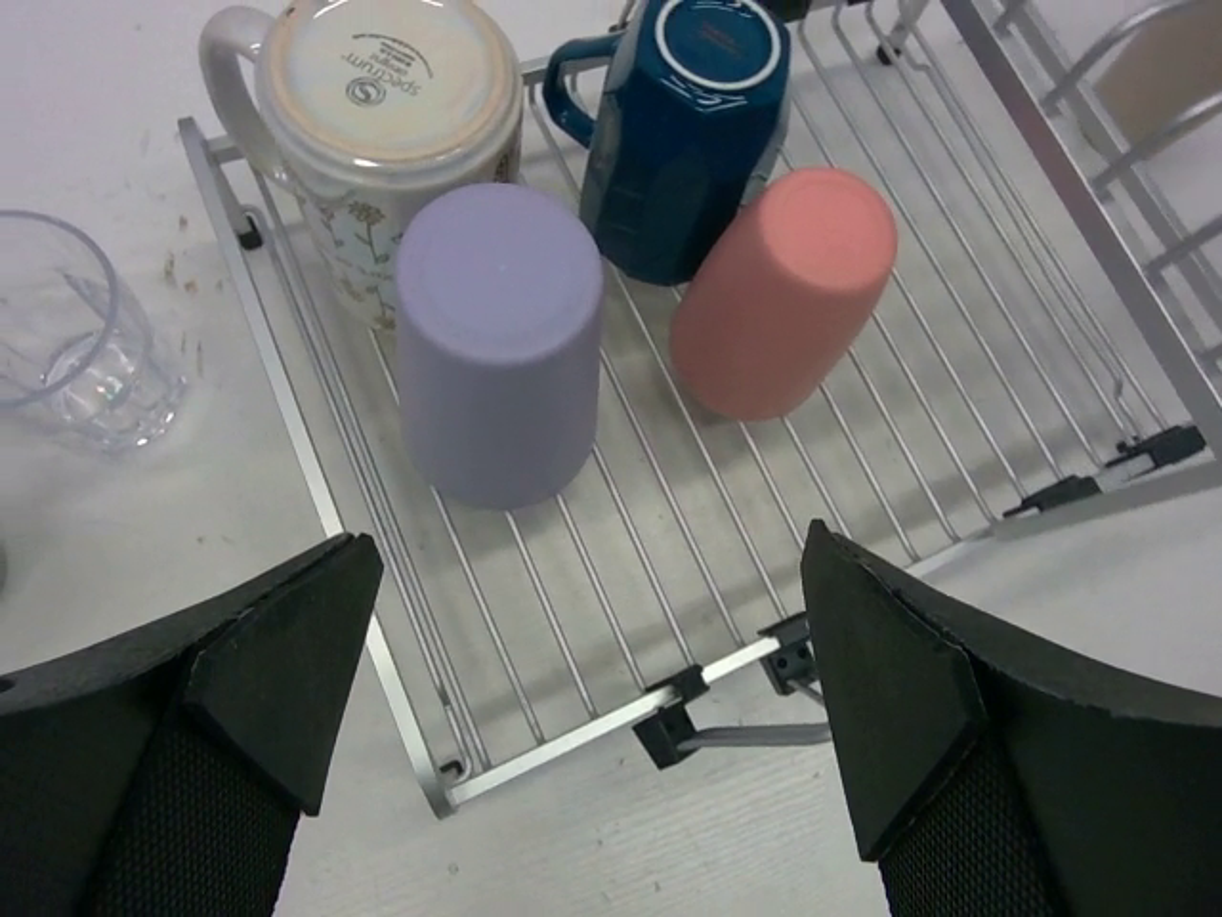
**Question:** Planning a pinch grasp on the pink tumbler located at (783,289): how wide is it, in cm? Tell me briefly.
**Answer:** About 7 cm.

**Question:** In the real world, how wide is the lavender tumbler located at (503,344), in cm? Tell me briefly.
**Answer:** Just about 6 cm.

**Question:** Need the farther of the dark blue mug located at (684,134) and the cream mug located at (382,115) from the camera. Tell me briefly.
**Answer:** The dark blue mug is more distant.

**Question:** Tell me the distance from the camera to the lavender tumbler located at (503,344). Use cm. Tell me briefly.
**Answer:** Close to 21 cm.

